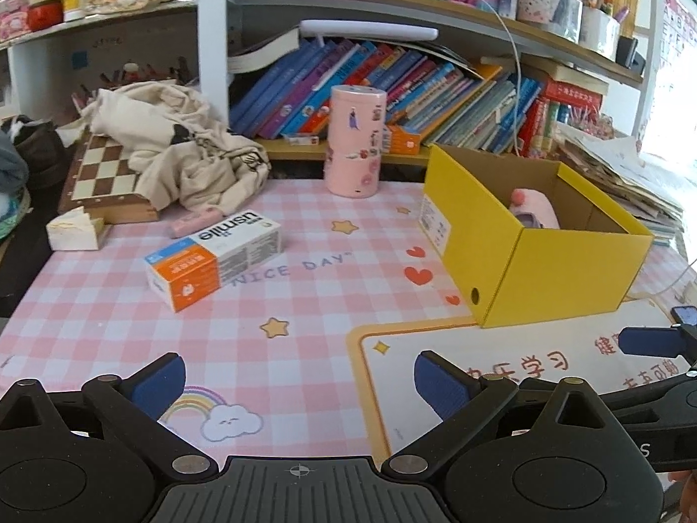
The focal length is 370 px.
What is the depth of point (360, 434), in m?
0.26
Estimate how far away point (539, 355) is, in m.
0.31
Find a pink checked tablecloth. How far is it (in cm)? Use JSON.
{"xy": [101, 311], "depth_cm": 34.5}
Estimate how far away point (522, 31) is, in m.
0.48
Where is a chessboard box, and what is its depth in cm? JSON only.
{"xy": [101, 182], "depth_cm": 45.9}
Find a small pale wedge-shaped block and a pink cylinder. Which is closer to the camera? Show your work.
Small pale wedge-shaped block: pixel (74, 231), depth ~ 41.5 cm
Pink cylinder: pixel (354, 141), depth ~ 51.4 cm
Depths: 41.5 < 51.4
Answer: small pale wedge-shaped block
